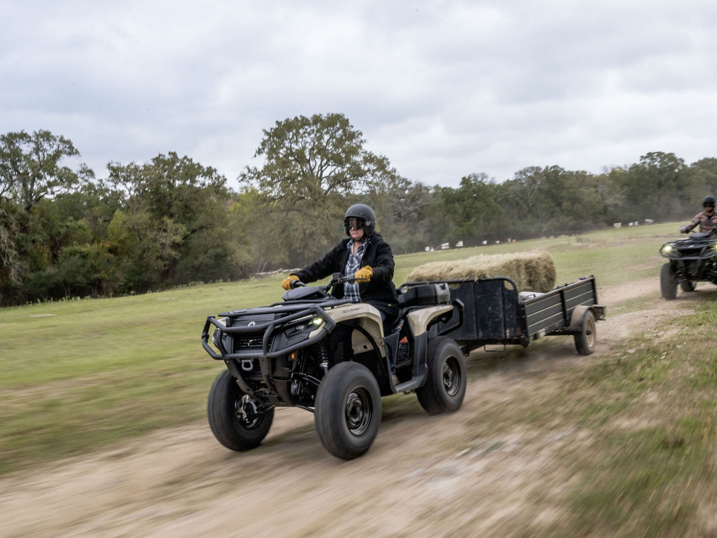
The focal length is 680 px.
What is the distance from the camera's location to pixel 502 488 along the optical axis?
171 inches

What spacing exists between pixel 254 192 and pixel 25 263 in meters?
16.2

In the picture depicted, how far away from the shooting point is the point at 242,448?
5958mm

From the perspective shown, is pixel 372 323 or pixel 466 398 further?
pixel 466 398

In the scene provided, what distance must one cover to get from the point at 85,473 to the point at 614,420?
4.46 metres

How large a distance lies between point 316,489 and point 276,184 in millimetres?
41384

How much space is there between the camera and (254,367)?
541 centimetres

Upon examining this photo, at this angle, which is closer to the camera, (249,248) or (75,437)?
(75,437)

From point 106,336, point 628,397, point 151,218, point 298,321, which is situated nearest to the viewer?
point 298,321

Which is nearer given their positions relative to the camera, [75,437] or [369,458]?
[369,458]

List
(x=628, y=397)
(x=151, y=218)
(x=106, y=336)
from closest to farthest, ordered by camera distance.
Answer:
(x=628, y=397) < (x=106, y=336) < (x=151, y=218)

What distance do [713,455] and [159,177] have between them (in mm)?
54121

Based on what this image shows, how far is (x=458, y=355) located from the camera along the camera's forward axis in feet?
22.3

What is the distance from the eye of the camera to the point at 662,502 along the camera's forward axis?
3.79 meters

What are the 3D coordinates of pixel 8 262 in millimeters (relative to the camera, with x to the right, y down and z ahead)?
(-23624, -462, 45425)

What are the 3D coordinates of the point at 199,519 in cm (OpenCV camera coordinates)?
(-103, 162, 436)

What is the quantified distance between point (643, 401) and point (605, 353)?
305 cm

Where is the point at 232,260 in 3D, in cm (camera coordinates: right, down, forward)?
(-1033, -69, 5531)

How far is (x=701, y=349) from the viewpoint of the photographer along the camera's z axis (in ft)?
27.4

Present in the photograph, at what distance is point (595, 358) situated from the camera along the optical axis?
884 cm

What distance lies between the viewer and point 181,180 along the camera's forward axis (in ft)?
182

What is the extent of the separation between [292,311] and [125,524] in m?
1.90

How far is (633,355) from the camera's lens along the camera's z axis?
8.59 metres
